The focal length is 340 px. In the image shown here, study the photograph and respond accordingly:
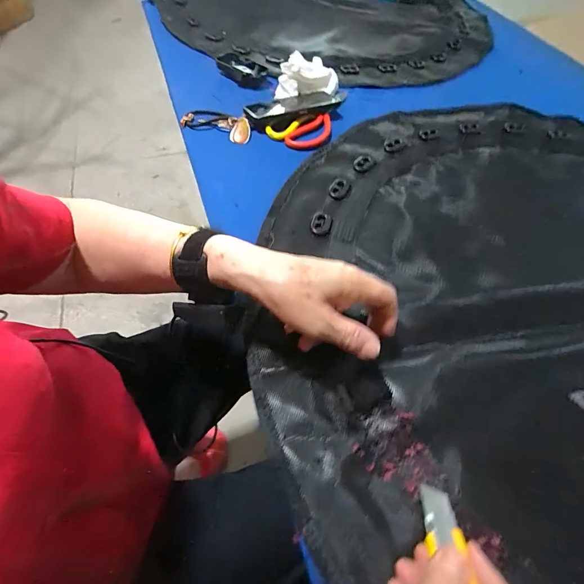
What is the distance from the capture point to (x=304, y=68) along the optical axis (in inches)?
23.64

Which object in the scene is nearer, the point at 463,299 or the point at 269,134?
the point at 463,299

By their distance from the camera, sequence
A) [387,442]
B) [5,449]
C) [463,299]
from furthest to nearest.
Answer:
[463,299] > [387,442] > [5,449]

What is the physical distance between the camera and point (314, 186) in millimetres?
508

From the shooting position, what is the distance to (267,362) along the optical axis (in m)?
0.347

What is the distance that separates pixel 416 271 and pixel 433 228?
95mm

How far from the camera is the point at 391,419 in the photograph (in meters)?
0.314

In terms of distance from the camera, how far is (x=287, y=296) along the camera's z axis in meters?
0.268

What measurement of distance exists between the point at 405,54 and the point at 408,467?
2.918 feet

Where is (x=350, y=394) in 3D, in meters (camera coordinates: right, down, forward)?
(0.058, 0.101, 0.328)

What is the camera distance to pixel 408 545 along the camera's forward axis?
0.265 metres

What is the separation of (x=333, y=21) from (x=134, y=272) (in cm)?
96.8

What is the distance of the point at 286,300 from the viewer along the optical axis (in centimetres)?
26.9

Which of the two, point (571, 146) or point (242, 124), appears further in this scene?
point (571, 146)

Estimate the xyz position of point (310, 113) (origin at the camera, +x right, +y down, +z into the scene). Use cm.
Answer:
(3.3, -32.1, 60.2)

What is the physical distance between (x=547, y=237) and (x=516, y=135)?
0.882 feet

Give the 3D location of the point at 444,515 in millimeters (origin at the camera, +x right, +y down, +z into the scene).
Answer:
(111, 162, 244)

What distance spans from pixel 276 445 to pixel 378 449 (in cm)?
9.2

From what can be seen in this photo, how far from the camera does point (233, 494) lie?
1.419 feet

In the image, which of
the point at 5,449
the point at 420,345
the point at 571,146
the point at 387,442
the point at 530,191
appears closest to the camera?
the point at 5,449

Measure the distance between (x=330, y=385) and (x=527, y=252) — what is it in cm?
33.6

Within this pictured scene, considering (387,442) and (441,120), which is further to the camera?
(441,120)

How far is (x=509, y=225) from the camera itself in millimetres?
474
